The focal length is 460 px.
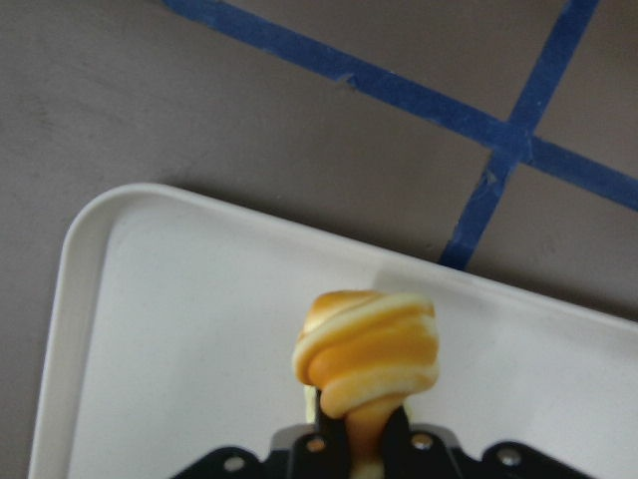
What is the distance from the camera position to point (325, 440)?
0.115 meters

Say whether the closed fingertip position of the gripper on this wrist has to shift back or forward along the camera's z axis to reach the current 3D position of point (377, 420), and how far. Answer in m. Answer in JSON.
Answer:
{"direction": "back", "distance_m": 0.034}

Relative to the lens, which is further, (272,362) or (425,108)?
(272,362)

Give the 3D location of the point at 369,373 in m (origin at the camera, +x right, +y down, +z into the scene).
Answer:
(0.013, 0.037, 0.127)

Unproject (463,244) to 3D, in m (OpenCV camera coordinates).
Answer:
(0.052, 0.002, 0.168)

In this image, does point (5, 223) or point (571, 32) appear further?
point (5, 223)

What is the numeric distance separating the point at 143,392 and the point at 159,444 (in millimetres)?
24

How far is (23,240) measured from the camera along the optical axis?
0.185 meters

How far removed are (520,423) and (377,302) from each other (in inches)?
3.64

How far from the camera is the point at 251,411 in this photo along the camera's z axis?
188 mm

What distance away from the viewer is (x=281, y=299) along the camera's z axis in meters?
0.178

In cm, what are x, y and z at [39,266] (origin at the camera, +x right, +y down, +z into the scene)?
(-11.4, 1.1, 18.6)

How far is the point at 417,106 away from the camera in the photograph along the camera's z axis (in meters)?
0.161

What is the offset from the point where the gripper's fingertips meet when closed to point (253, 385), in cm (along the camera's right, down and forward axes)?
(-3.9, 0.1, 2.6)

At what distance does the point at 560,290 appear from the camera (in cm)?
16.8

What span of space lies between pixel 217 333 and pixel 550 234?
0.130m

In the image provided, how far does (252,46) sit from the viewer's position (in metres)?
0.162

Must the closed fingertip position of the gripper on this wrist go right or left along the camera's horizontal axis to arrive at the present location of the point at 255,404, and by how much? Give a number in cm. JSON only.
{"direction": "left", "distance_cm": 3.8}

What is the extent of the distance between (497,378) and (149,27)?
182 millimetres

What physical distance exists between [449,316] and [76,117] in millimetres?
158

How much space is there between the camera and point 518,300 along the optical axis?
170 mm

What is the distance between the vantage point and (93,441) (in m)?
0.197

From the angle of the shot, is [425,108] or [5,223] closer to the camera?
[425,108]

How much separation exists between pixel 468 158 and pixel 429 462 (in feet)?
0.332

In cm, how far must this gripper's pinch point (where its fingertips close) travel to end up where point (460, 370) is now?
4.5
